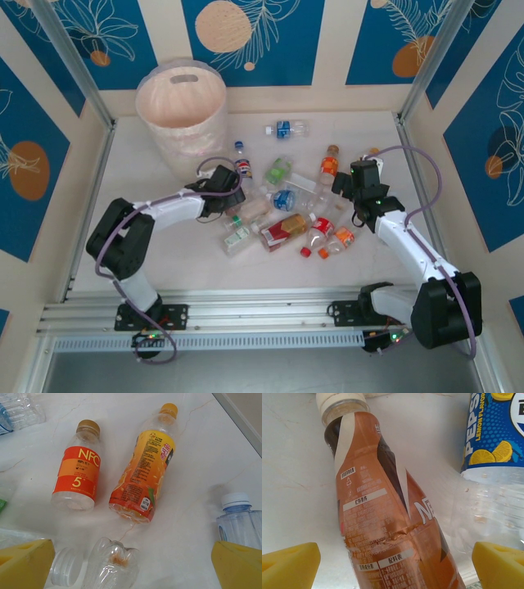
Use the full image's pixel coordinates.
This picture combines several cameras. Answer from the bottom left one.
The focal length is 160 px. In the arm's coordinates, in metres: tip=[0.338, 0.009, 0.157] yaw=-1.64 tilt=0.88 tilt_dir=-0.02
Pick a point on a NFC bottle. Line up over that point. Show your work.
NFC bottle: pixel (78, 476)
Spot straight below the gripper: (137, 555)
Offset right in the image ≈ -0.077 m
Offset up in the image ≈ 0.096 m
Image right, in the arm's axes = (cos(yaw), sin(yaw)) = (cos(-1.64), sin(-1.64)) = (-0.069, -0.998)
Image up, in the arm's axes = (-sin(yaw), cos(yaw)) = (0.998, -0.069)
Move = offset right · image right + offset up · image up = -0.077 · (-0.069, -0.998) + 0.096 · (0.998, -0.069) = (0.101, 0.070) m
New position = tip + move = (0.338, 0.009) + (0.101, 0.070) = (0.439, 0.079) m
Length of the move = √(0.101² + 0.070²) = 0.123 m
Lined up before moving (within 0.02 m)? 0.123 ≥ 0.02, so no
